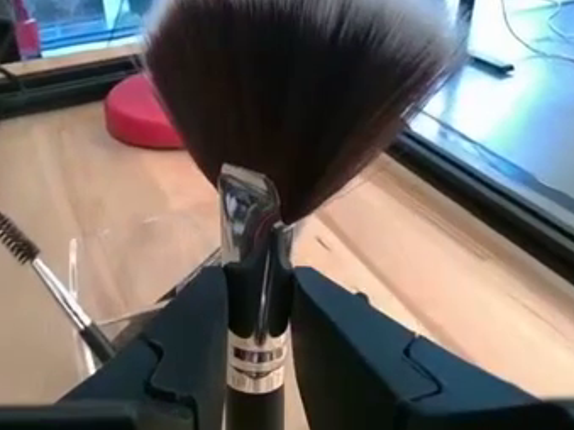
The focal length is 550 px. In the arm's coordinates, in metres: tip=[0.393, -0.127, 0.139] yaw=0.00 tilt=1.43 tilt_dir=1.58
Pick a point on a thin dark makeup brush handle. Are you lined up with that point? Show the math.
Thin dark makeup brush handle: pixel (254, 412)
Spot straight below the gripper: (267, 287)
Gap right in the image ≈ -0.004 m
Gap up in the image ≈ -0.013 m
Image right, in the arm's axes = (cos(yaw), sin(yaw)) = (cos(0.00), sin(0.00)) = (1.000, 0.000)
Image up, in the arm's axes = (-sin(yaw), cos(yaw)) = (0.000, 1.000)
Move = gap right × image right + gap up × image up = -0.004 × (1.000, 0.000) + (-0.013) × (0.000, 1.000) = (-0.004, -0.013) m
New position = tip + move = (0.393, -0.127) + (-0.004, -0.013) = (0.389, -0.140) m
Distance to move = √((-0.004)² + (-0.013)²) = 0.014 m
Lined up (within 0.02 m)? 0.014 < 0.02, so yes
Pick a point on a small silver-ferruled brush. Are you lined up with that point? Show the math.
Small silver-ferruled brush: pixel (77, 314)
Spot straight below the gripper: (267, 287)
Gap right in the image ≈ -0.064 m
Gap up in the image ≈ 0.063 m (measured in the arm's xy plane; from this camera angle, the point appears below the landing spot)
Image right, in the arm's axes = (cos(yaw), sin(yaw)) = (cos(0.00), sin(0.00)) = (1.000, 0.000)
Image up, in the arm's axes = (-sin(yaw), cos(yaw)) = (0.000, 1.000)
Move = gap right × image right + gap up × image up = -0.064 × (1.000, 0.000) + 0.063 × (0.000, 1.000) = (-0.064, 0.063) m
New position = tip + move = (0.393, -0.127) + (-0.064, 0.063) = (0.329, -0.064) m
Distance to move = √((-0.064)² + 0.063²) = 0.090 m
Lined up (within 0.02 m)? 0.090 ≥ 0.02, so no
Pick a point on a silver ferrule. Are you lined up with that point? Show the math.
Silver ferrule: pixel (51, 280)
Spot straight below the gripper: (267, 287)
Gap right in the image ≈ -0.072 m
Gap up in the image ≈ 0.069 m
Image right, in the arm's axes = (cos(yaw), sin(yaw)) = (cos(0.00), sin(0.00)) = (1.000, 0.000)
Image up, in the arm's axes = (-sin(yaw), cos(yaw)) = (0.000, 1.000)
Move = gap right × image right + gap up × image up = -0.072 × (1.000, 0.000) + 0.069 × (0.000, 1.000) = (-0.072, 0.069) m
New position = tip + move = (0.393, -0.127) + (-0.072, 0.069) = (0.321, -0.058) m
Distance to move = √((-0.072)² + 0.069²) = 0.100 m
Lined up (within 0.02 m)? 0.100 ≥ 0.02, so no
